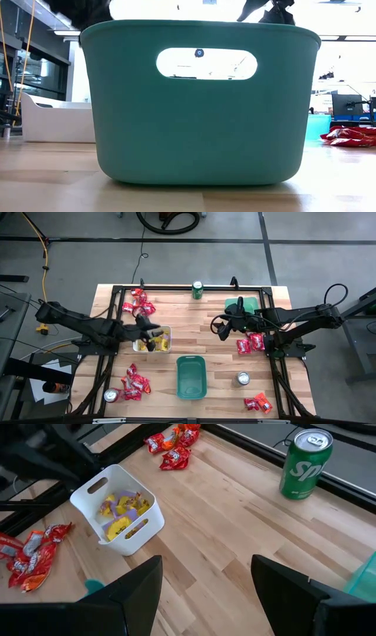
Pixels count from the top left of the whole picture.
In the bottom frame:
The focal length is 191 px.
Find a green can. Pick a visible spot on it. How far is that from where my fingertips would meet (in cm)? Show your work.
Where the fingertips would meet: pixel (210, 562), depth ≈ 10.9 cm
Green can: pixel (305, 464), depth ≈ 31.2 cm
Ahead = object depth - fingertip depth = 31.2 - 10.9 = 20.3 cm
Right of the fingertips ≈ 17.8 cm
Down from the fingertips ≈ -12.7 cm
Distance = √(ahead² + right² + down²) = √(20.3² + 17.8² + (-12.7)²) = 29.8 cm
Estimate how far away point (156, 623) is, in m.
0.337
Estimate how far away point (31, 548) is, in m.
0.467
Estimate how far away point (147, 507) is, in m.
0.421
